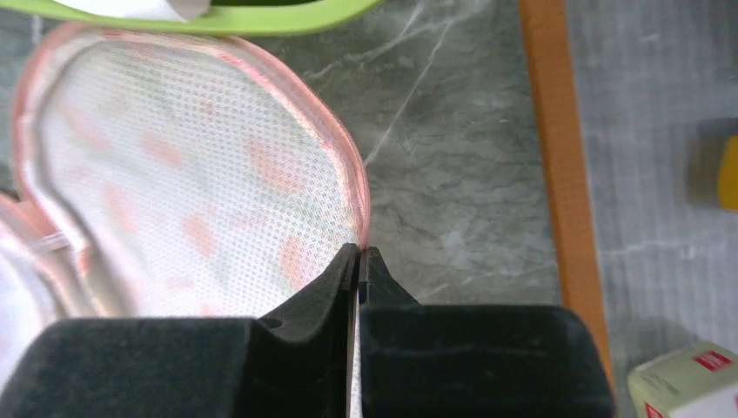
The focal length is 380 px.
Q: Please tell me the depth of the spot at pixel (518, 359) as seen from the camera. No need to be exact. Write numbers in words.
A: three centimetres
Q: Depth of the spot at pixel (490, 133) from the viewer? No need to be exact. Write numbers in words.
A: twenty-two centimetres
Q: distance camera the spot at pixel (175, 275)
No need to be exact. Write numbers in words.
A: twenty-one centimetres
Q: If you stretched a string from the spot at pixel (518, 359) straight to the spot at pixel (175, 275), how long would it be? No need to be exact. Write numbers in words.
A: twenty-two centimetres
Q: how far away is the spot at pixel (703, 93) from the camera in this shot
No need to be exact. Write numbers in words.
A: twenty-two centimetres
